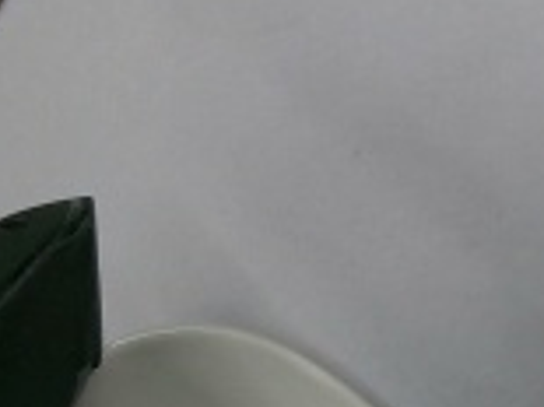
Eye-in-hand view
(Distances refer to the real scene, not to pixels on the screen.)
Euclidean the spot at (419,103)–the spot at (254,173) - 4 cm
Euclidean the spot at (187,317)–the spot at (71,363) - 5 cm
Euclidean the spot at (384,299)–the spot at (82,103) - 8 cm
the spot at (187,317) distance from lens - 13 cm
distance from camera to the spot at (384,299) - 13 cm
the spot at (419,103) depth value - 15 cm
distance camera to the spot at (173,36) - 17 cm
